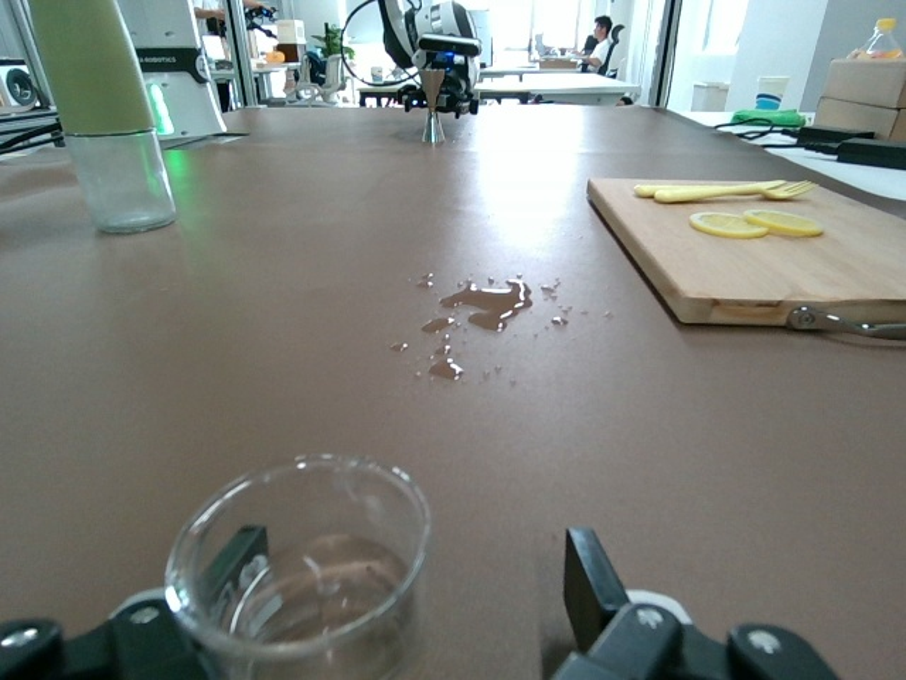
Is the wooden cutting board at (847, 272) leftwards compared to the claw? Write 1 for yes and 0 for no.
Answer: 0
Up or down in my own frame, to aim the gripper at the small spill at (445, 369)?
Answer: Up.
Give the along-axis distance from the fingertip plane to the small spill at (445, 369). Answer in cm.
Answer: 11.6 cm.
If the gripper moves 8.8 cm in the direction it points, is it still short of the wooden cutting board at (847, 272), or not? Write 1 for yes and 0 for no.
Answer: 1
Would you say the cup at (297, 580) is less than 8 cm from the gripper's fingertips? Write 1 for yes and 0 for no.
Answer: 1
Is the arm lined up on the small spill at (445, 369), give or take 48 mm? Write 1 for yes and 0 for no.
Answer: 1
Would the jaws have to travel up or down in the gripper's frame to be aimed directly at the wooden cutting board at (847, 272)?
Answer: Up.
